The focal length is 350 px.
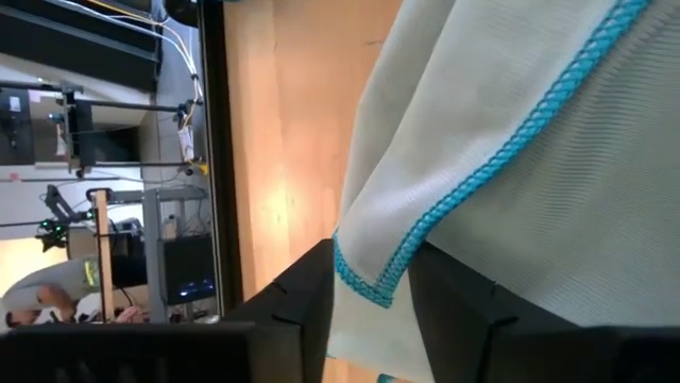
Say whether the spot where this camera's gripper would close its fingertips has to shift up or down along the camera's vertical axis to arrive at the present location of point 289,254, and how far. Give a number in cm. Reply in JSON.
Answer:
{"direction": "down", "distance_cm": 2.6}

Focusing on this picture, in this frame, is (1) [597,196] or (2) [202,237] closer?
(1) [597,196]

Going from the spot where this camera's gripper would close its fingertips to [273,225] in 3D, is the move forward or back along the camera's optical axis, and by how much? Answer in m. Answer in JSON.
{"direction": "forward", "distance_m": 0.165}

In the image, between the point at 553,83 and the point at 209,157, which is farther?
the point at 209,157

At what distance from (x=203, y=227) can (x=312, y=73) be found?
294.6 centimetres

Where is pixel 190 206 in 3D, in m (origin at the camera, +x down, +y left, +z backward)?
(0.105, 1.307, -2.942)

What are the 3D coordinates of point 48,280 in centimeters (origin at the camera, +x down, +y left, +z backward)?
(61.7, 212.5, -245.2)

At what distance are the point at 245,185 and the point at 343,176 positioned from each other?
0.471 ft

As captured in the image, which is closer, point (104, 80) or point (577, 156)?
point (577, 156)

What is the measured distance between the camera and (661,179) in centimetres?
8.8

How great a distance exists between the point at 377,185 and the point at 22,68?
4690mm

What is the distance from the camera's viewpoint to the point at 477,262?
112 mm

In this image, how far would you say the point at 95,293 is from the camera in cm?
258.4

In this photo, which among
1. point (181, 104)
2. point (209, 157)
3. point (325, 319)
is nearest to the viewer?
point (325, 319)

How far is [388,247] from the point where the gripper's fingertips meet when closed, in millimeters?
7

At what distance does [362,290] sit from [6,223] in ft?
11.67

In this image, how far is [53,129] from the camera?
2.48 meters

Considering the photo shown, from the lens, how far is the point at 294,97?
0.24 metres

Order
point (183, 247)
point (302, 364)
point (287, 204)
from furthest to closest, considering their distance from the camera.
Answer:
point (183, 247) → point (287, 204) → point (302, 364)

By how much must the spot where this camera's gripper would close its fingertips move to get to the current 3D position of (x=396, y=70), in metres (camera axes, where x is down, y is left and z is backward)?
(-0.061, -0.008, -0.007)

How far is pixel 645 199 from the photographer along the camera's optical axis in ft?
0.30

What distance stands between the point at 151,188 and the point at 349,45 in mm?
2924

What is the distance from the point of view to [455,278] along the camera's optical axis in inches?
2.96

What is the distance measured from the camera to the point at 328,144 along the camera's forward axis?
0.21 m

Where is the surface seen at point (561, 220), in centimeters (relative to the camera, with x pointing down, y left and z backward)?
(0.8, -6.4, -10.1)

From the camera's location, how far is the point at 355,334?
128 mm

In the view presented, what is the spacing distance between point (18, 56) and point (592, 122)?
4.78 meters
